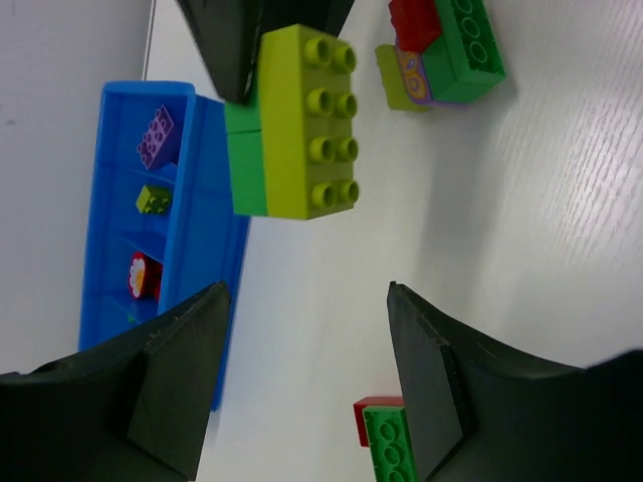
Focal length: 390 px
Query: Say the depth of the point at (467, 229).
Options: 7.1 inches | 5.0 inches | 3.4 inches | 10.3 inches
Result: 10.3 inches
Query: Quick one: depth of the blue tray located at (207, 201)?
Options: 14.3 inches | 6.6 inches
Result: 14.3 inches
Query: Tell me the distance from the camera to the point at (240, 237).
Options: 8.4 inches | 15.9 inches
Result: 15.9 inches
